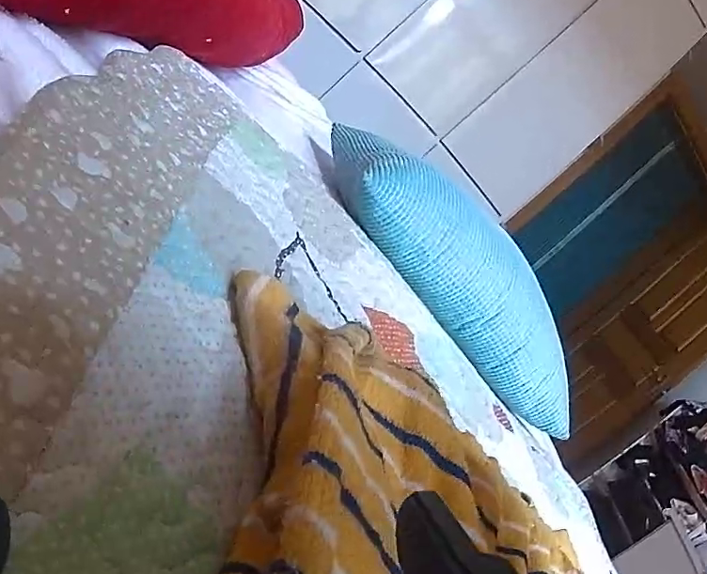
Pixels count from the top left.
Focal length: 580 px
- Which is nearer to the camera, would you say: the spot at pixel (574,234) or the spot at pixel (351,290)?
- The nearer one is the spot at pixel (351,290).
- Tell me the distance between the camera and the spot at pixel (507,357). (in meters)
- Looks like 0.678 meters.
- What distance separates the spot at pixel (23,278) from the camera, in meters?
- Looks like 0.154 meters.
